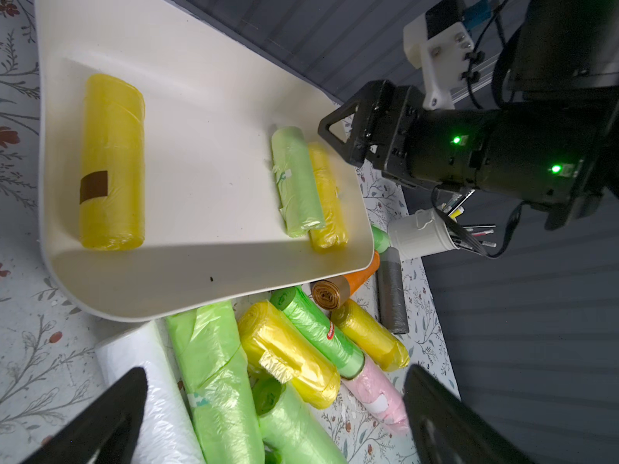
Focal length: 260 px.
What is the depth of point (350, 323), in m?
0.354
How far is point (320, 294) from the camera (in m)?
0.363
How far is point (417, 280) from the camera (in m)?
0.630
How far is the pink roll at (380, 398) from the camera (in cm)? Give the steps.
Actual size ≈ 4.7 cm
Endpoints: (368, 410), (394, 386)
Apparent size = √((394 - 368)² + (410 - 386)²) = 35 px
Distance from the camera = focal length × actual size / apparent size = 260 × 4.7 / 35 = 34.9 cm
